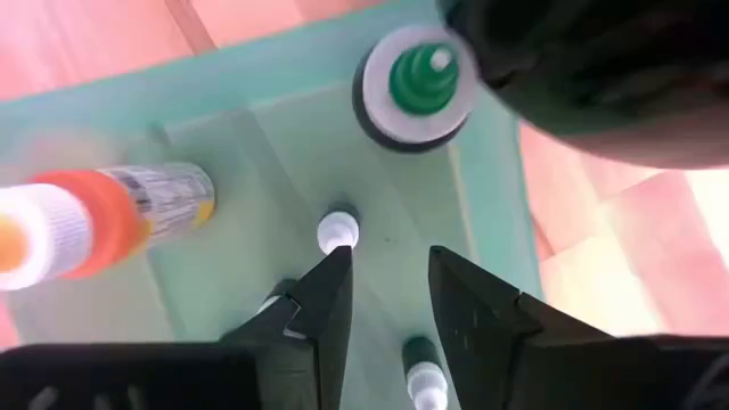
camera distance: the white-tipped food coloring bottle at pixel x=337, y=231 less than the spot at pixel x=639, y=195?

Yes.

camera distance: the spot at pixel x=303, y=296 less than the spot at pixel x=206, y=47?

Yes.

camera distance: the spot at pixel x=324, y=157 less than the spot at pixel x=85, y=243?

No.

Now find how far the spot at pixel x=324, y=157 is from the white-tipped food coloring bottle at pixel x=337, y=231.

Approx. 5.9 centimetres.

